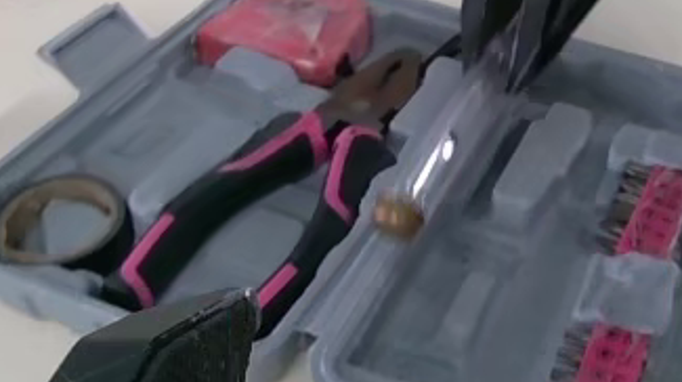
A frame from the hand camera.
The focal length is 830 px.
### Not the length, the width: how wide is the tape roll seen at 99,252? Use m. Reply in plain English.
The tape roll seen at 99,252 is roughly 0.041 meters across.

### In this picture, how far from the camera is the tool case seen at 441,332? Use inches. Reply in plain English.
From the lens, the tool case seen at 441,332 is about 9.6 inches away.

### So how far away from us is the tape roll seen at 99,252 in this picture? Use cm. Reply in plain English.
From where the picture was taken, the tape roll seen at 99,252 is about 25.4 centimeters away.

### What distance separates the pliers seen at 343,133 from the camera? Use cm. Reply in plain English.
The pliers seen at 343,133 lies at roughly 29.2 centimeters from the camera.

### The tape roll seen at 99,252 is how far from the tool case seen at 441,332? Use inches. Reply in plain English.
As the crow flies, the tool case seen at 441,332 to the tape roll seen at 99,252 is 4.3 inches.

